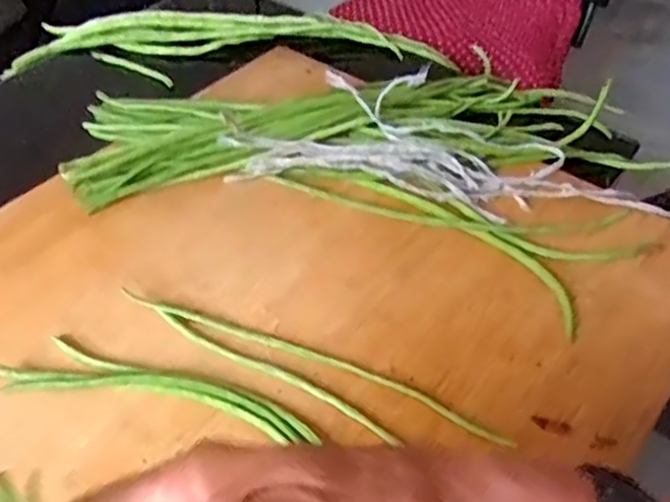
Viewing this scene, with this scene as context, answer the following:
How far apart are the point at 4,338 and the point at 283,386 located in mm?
201

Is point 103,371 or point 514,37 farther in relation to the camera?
point 514,37

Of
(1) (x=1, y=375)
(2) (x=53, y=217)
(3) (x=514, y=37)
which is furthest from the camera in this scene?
(3) (x=514, y=37)

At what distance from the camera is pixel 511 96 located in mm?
674

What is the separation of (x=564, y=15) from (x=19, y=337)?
0.945 metres

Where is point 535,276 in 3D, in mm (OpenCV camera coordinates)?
(150, 20, 516)

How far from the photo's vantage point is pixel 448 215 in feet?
1.809

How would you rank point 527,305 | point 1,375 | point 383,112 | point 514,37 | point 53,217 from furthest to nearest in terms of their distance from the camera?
point 514,37 → point 383,112 → point 53,217 → point 527,305 → point 1,375

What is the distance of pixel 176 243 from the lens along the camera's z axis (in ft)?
1.751

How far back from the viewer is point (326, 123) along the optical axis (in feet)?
1.963

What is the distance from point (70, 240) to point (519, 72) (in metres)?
0.798

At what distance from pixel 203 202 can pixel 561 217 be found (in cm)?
29.5

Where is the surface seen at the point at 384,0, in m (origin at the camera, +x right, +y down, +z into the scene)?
(0.082, -0.417, 1.131)

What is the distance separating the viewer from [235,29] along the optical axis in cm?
76.8

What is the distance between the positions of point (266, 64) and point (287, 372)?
37.4 centimetres

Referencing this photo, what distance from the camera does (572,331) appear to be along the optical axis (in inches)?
18.94

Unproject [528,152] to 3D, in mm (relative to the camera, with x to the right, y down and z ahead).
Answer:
(169, -86, 602)

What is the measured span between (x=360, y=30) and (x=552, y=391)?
48.0 centimetres

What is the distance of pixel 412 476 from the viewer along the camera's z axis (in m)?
0.226

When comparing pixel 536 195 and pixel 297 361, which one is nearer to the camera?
pixel 297 361

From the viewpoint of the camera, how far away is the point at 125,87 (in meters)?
0.766

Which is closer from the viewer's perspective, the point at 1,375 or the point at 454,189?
the point at 1,375

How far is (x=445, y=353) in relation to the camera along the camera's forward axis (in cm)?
46.6
